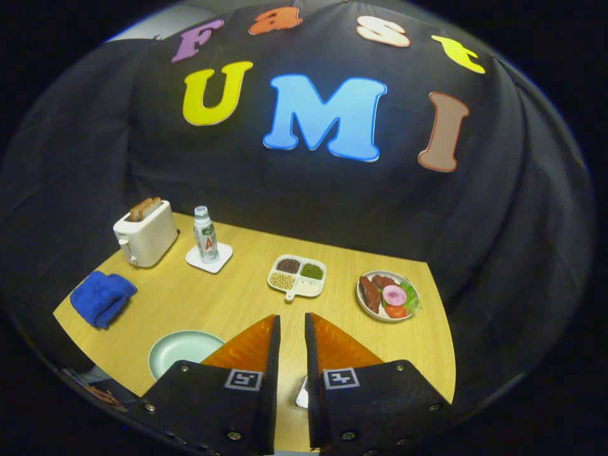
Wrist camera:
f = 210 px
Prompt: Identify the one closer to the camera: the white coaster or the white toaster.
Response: The white toaster.

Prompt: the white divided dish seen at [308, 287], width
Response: 0.155 meters.

